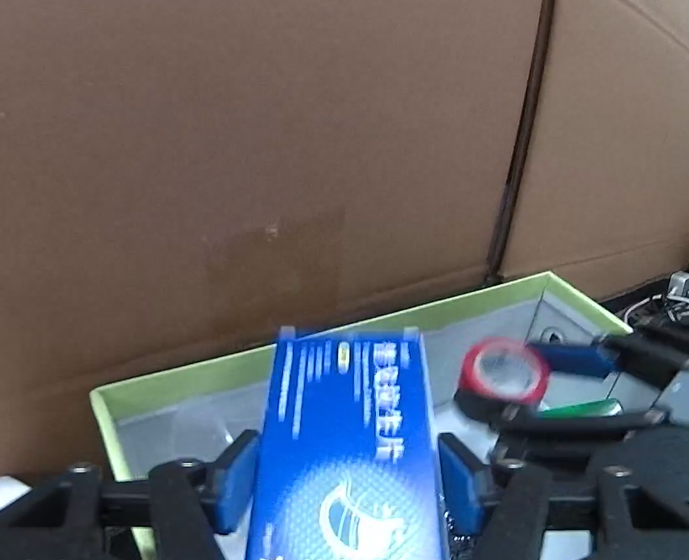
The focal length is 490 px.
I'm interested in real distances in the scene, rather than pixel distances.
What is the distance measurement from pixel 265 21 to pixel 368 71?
5.4cm

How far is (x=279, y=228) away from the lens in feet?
0.687

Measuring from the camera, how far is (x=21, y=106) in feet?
0.412

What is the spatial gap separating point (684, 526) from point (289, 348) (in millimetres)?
136

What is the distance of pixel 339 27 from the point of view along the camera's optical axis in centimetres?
17.9

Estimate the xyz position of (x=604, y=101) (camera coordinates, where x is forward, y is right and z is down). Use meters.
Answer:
(0.307, 0.190, -0.136)

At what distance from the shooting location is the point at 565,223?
13.64 inches

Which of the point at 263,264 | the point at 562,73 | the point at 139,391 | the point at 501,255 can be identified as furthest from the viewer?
the point at 501,255

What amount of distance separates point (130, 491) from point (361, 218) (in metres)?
0.173

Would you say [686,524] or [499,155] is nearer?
[686,524]

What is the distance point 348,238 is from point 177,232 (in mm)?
85

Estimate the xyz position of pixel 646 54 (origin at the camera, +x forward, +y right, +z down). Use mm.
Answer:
(314, 245, -192)

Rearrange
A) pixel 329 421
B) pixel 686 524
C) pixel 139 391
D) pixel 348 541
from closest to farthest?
pixel 686 524
pixel 348 541
pixel 329 421
pixel 139 391

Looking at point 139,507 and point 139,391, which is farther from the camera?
point 139,391

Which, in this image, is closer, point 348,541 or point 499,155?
point 348,541

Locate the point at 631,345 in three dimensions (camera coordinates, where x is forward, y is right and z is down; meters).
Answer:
(0.193, 0.131, 0.027)

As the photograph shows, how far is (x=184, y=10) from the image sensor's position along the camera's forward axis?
0.143m

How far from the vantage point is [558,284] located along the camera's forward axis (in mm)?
300

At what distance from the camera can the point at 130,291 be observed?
0.591 feet

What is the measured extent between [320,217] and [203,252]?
0.185 ft

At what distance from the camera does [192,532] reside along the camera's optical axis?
0.071m

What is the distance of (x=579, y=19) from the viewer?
0.837 ft

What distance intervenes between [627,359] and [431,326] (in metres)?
0.107
